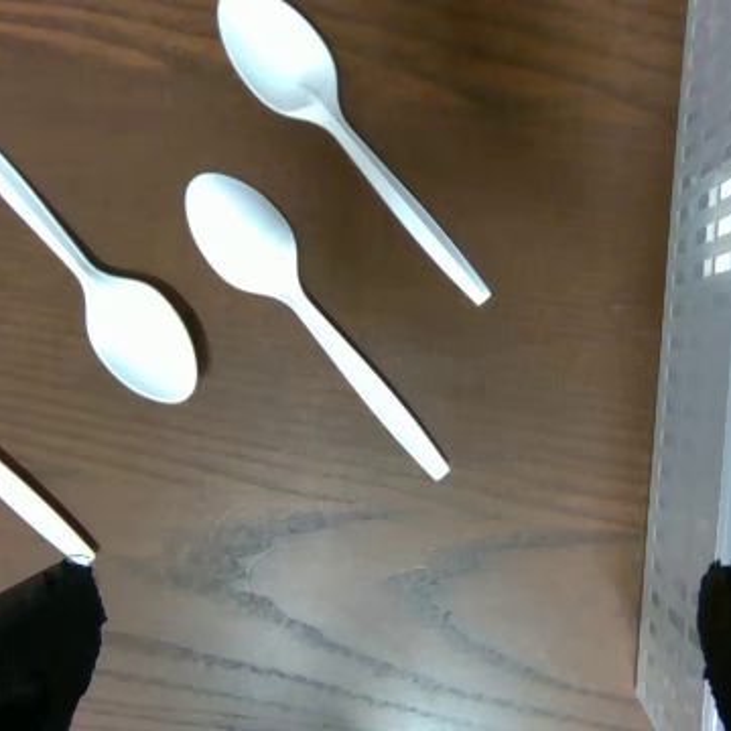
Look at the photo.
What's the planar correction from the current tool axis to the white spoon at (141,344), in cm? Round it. left 11 cm, down 4 cm
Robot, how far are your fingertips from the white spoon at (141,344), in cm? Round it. 22 cm
